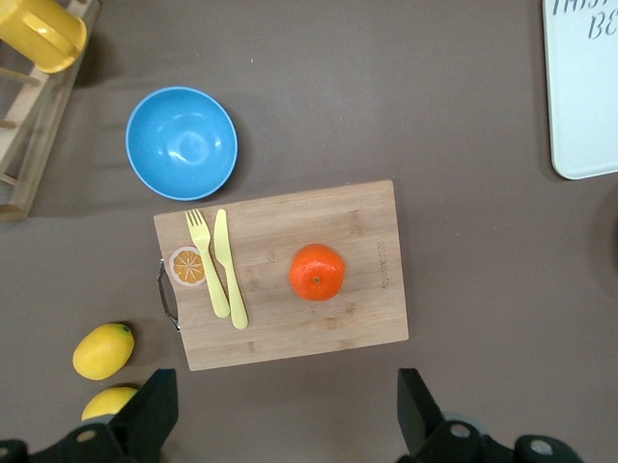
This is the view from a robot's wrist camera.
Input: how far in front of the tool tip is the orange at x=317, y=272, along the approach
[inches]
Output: Approximately 11.9 in.
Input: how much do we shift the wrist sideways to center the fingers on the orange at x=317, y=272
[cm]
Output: Should be 1.6 cm to the right.
